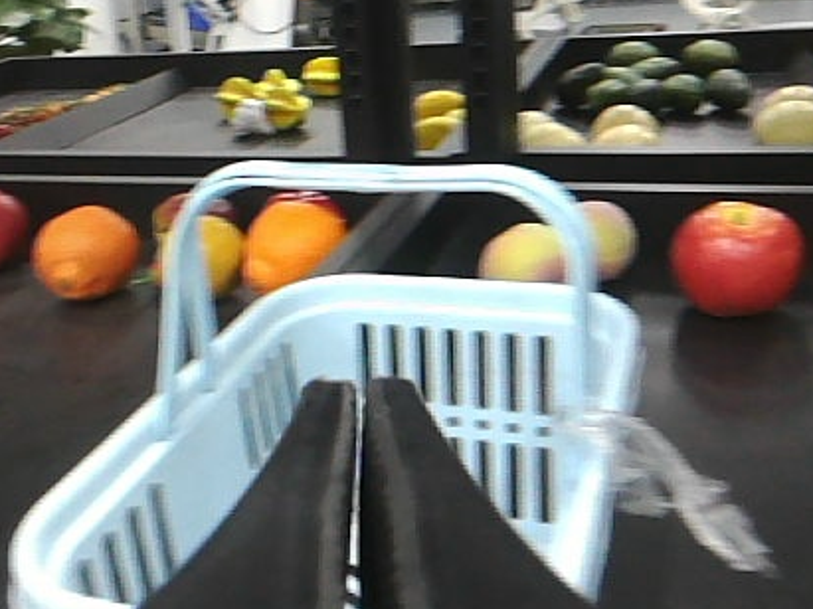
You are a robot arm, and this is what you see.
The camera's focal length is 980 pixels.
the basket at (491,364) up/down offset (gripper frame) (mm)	196 down
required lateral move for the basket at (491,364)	right
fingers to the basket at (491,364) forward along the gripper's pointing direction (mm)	356
